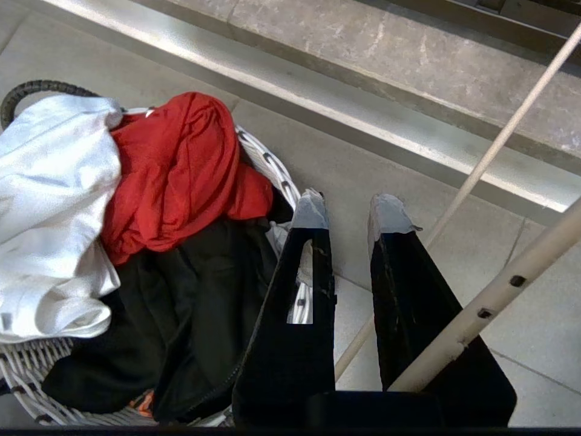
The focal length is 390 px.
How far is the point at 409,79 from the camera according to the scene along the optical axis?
460mm

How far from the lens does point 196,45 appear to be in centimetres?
71.1

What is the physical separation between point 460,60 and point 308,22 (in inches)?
7.67

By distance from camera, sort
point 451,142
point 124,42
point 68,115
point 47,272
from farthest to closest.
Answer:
point 124,42 → point 451,142 → point 68,115 → point 47,272

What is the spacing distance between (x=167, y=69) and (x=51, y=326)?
2.108ft

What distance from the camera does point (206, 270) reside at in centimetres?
40.2

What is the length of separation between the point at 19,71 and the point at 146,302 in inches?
32.59

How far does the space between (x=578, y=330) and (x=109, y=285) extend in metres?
0.694

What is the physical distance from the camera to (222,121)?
0.408 metres

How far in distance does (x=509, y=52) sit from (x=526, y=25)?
46 millimetres

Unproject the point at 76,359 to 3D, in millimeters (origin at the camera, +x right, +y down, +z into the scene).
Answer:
(-231, 154, 439)

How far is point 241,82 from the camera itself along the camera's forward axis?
0.743 m

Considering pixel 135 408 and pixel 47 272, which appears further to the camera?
pixel 135 408

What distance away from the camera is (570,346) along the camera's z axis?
23.90 inches

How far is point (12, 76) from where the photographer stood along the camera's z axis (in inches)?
37.09

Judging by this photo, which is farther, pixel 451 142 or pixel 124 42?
pixel 124 42

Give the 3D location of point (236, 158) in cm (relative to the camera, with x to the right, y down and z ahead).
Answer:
(-5.5, -6.2, 42.0)

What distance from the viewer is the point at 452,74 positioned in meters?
0.448

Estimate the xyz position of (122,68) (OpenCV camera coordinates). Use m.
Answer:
(-0.364, -0.327, 0.883)

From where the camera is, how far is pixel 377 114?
24.46 inches

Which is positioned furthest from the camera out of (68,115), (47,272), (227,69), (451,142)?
(227,69)

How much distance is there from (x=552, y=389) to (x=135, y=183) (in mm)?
686

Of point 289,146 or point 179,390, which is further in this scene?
point 289,146
